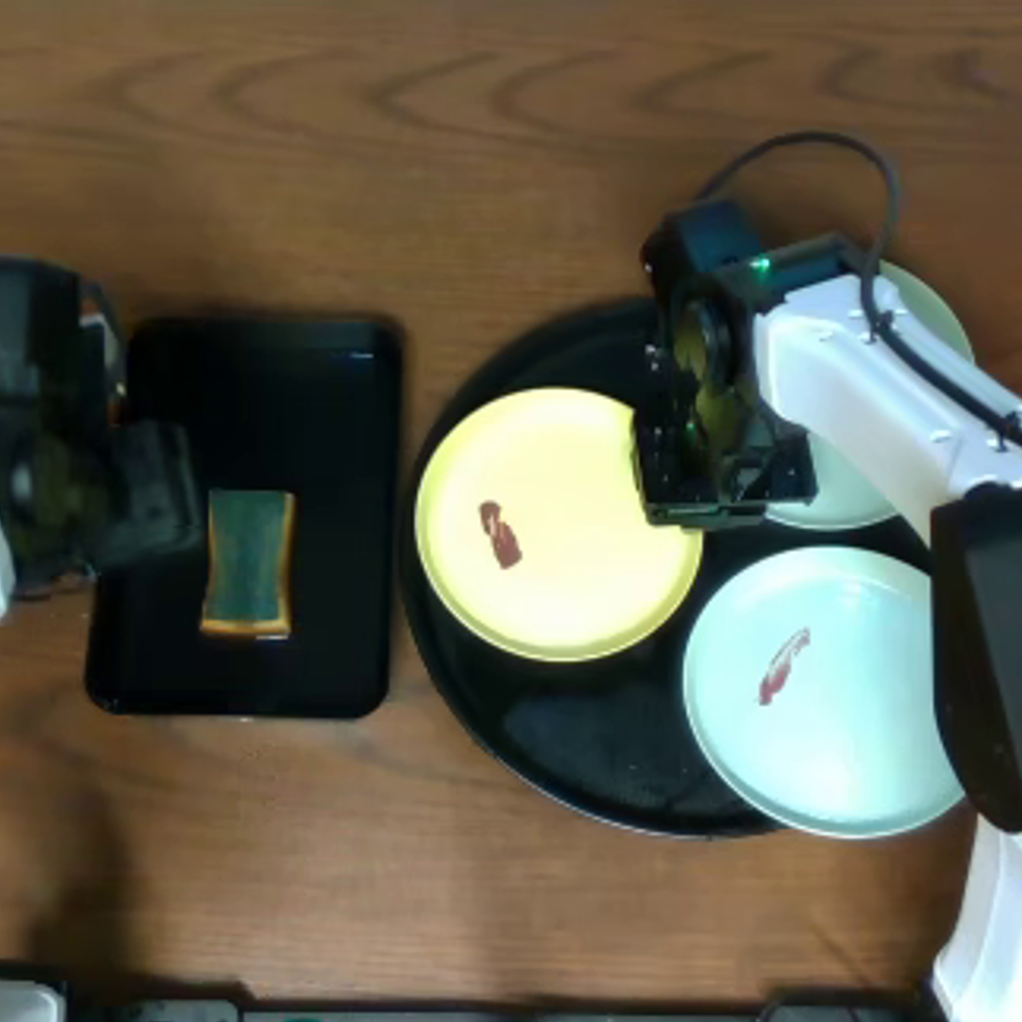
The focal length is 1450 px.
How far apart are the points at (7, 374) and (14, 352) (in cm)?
1.0
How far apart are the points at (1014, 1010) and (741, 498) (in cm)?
31.1
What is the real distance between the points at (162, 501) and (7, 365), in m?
0.134
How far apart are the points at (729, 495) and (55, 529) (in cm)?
38.7
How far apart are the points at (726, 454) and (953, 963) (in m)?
0.279
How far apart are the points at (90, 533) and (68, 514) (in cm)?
3.9
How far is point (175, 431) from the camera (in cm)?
75.4
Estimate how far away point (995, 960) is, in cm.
62.5
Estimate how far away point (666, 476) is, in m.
0.841
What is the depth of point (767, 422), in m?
0.751
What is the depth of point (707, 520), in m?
0.849
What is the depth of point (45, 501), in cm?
58.6
